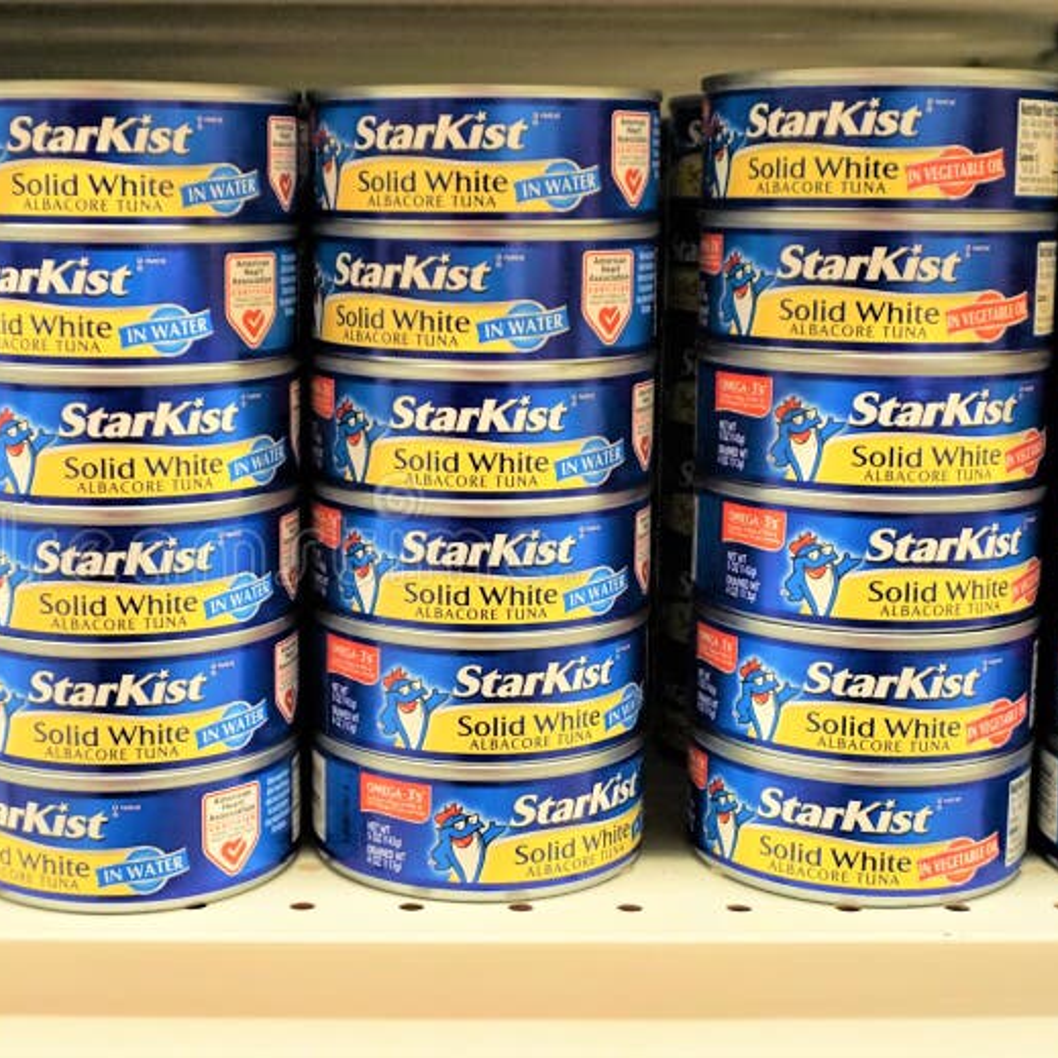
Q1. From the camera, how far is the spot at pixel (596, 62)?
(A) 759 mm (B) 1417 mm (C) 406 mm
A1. A

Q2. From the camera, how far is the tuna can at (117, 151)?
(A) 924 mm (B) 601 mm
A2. B

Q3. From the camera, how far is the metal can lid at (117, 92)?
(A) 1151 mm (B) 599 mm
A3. B

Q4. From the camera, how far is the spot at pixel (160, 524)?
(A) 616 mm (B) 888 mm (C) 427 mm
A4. A

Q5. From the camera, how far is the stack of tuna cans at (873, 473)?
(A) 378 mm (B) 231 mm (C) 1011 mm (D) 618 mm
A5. D

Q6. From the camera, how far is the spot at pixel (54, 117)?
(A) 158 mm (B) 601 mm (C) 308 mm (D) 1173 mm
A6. B

